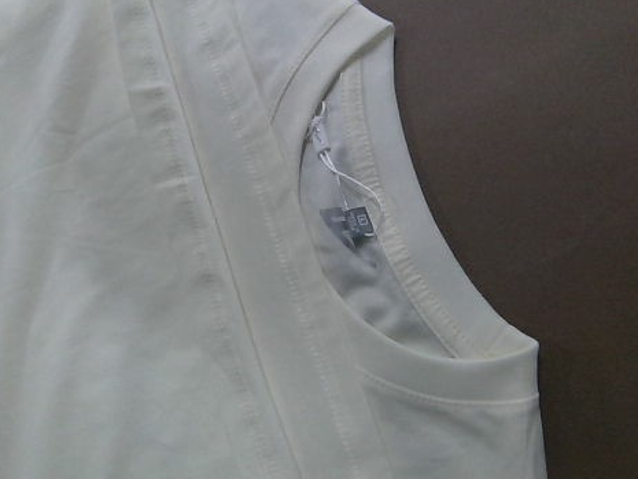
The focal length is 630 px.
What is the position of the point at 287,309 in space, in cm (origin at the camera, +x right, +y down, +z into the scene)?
(-1.6, 3.5, 31.9)

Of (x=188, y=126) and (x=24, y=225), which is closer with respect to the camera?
(x=188, y=126)

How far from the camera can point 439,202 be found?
0.980ft

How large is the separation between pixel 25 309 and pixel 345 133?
21.1 centimetres

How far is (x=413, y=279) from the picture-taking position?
11.71 inches

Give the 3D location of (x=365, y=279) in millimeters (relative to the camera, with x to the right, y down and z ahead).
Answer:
(22, 19, 307)

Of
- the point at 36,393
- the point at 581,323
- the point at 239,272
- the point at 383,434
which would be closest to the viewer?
the point at 581,323

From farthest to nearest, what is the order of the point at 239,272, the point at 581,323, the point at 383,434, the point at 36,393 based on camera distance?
the point at 36,393
the point at 239,272
the point at 383,434
the point at 581,323

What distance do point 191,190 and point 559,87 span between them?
0.185 metres

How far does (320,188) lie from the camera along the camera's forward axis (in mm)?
311

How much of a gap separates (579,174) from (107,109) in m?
0.247

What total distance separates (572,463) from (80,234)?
10.75 inches

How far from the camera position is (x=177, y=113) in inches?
13.19

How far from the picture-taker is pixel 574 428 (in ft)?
0.926

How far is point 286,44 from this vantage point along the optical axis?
316 mm

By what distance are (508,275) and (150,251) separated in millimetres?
183

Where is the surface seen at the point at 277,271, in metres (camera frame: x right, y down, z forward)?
(-0.021, 0.016, 0.320)

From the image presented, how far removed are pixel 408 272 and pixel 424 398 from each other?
5.9cm

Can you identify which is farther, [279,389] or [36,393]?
[36,393]

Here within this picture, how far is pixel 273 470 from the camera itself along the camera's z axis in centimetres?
31.9

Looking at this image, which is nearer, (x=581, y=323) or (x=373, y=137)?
(x=581, y=323)

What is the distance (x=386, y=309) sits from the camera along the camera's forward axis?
0.996 ft

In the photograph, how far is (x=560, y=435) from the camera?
28.4 cm
